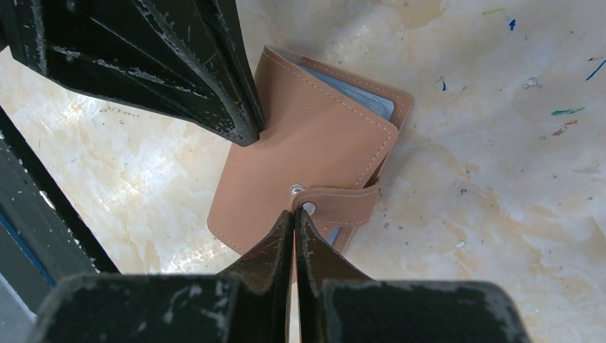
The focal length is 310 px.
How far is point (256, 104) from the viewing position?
13.4 cm

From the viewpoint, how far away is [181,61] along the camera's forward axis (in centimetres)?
10.2

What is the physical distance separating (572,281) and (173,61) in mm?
207

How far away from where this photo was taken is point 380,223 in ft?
0.567

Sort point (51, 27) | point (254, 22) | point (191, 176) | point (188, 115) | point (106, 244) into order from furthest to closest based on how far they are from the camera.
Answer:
1. point (106, 244)
2. point (191, 176)
3. point (254, 22)
4. point (188, 115)
5. point (51, 27)

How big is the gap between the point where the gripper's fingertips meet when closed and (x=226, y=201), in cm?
4.2

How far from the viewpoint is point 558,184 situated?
14.1 cm

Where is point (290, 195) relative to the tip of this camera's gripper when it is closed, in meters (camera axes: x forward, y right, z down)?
(0.005, -0.002, -0.010)

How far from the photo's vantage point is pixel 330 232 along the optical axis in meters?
0.159

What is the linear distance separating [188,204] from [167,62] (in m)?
0.124

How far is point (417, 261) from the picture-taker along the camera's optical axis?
0.570ft

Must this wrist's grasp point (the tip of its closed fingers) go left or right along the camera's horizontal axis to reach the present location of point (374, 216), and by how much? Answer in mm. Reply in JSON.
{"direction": "right", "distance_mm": 43}

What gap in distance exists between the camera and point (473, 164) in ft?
0.489

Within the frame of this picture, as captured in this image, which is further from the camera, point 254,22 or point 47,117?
point 47,117

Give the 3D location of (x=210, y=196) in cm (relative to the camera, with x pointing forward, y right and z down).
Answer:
(20.1, -6.0, 1.5)

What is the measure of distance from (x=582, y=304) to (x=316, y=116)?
165mm

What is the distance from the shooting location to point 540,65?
129 mm

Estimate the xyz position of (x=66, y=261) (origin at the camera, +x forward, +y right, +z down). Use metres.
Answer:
(0.264, -0.206, 0.076)

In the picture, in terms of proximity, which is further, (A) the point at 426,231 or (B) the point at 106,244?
(B) the point at 106,244

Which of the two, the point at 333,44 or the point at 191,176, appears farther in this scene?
the point at 191,176

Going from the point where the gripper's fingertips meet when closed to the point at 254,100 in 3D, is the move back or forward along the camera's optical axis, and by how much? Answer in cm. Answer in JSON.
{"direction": "back", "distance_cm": 1.8}

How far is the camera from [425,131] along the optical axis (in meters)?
0.151

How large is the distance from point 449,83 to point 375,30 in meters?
0.042

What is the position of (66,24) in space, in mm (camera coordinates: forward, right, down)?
(90, -70, -44)

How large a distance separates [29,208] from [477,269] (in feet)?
1.108

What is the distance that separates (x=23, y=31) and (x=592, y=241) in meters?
0.234

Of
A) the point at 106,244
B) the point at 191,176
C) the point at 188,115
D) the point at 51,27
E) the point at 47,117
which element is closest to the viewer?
the point at 51,27
